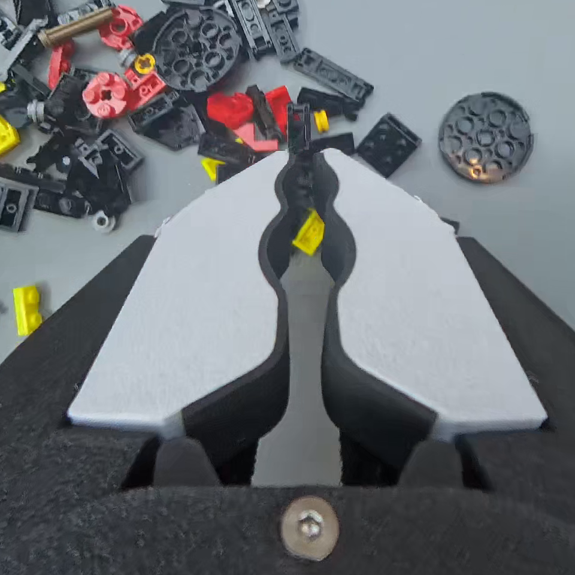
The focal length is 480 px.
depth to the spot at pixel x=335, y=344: 76 mm
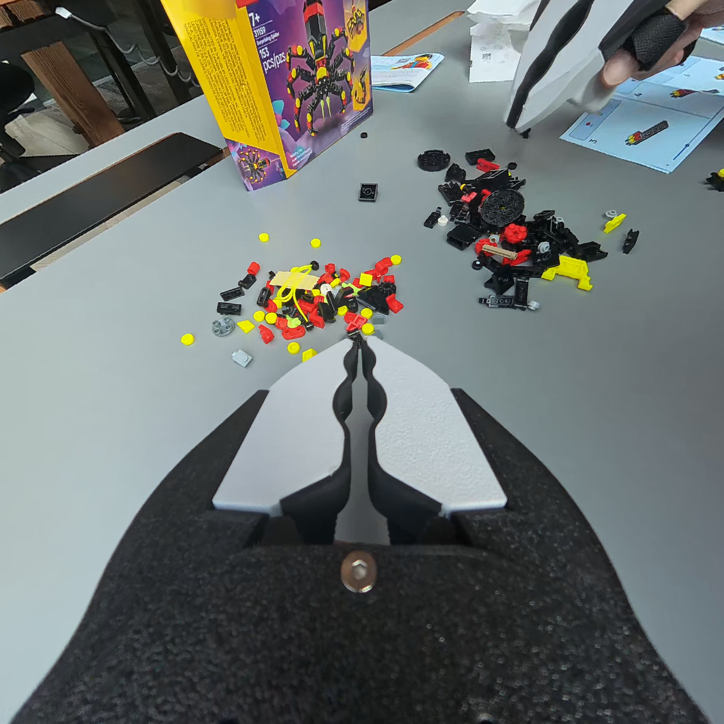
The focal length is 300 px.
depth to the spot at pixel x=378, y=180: 298 mm
